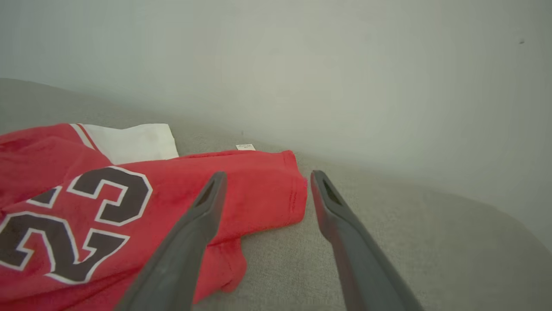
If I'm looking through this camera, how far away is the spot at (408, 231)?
21.7 centimeters
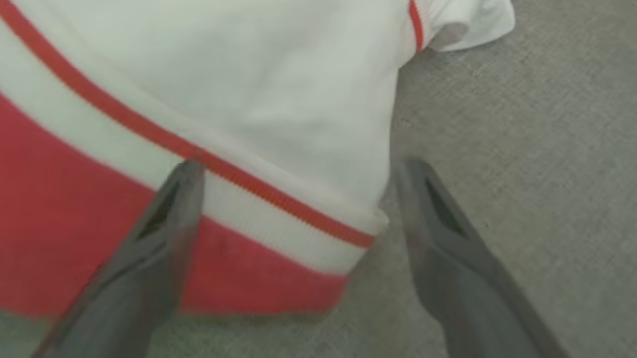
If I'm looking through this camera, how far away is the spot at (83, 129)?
9.8 centimeters
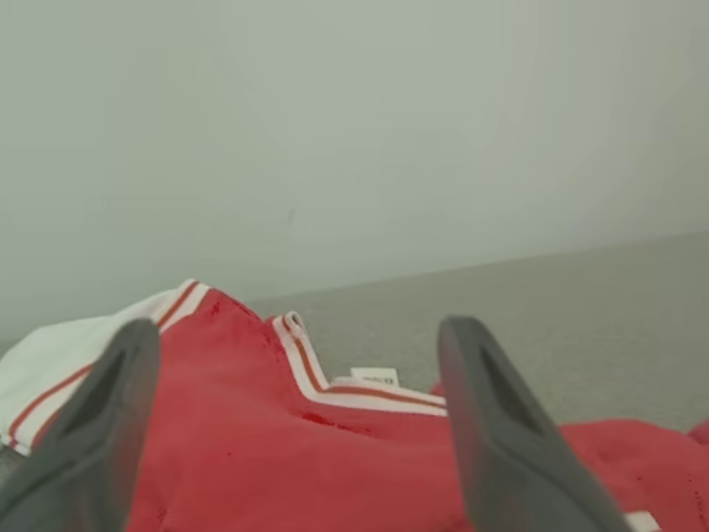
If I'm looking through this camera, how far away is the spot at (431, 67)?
62.7 centimeters
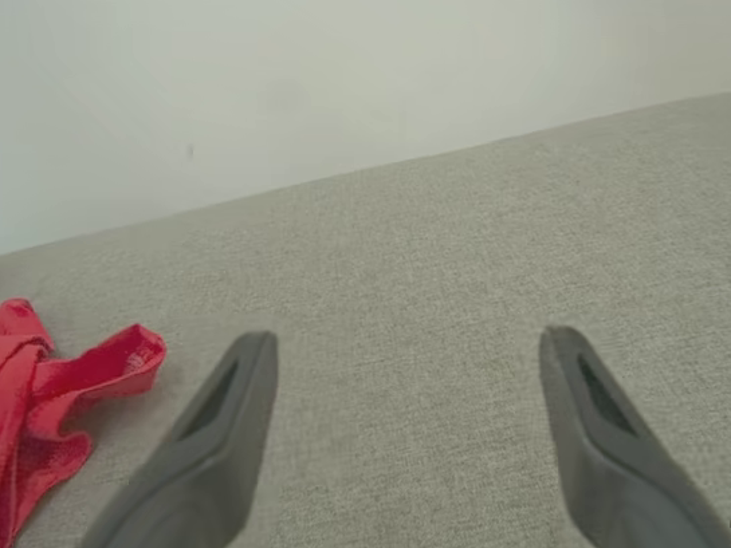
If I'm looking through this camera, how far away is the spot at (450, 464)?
21.0 centimeters
